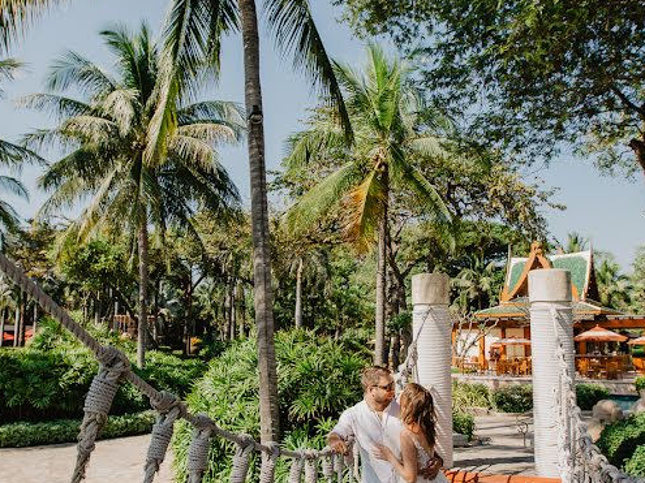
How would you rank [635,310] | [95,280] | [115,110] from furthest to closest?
[635,310]
[95,280]
[115,110]

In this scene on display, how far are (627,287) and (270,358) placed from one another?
40.2m

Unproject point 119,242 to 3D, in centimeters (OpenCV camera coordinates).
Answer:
(-783, 10, 2108)

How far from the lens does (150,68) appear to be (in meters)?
15.6

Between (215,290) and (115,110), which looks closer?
(115,110)

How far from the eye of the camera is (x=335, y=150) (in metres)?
14.0

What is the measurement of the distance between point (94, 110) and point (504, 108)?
38.6ft

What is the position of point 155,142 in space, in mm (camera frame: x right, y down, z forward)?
(-2272, -1329, 7545)

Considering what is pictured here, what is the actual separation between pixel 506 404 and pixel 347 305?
18.1 metres

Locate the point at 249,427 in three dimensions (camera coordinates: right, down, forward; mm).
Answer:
(-848, 2171, 6230)

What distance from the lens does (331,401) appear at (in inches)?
245

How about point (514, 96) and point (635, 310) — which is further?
point (635, 310)

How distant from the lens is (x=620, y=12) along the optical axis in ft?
21.2

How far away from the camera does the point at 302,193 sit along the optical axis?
15.6 metres

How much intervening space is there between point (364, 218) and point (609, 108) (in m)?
4.86

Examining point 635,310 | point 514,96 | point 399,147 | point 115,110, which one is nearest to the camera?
point 514,96

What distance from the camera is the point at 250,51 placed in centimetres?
641

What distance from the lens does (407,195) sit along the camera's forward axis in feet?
48.4

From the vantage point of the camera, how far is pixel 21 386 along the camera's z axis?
1144 cm

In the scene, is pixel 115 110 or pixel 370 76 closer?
pixel 370 76

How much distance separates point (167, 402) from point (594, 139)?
944 cm

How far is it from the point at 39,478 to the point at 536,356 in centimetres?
775

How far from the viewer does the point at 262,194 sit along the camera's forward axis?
6141 millimetres
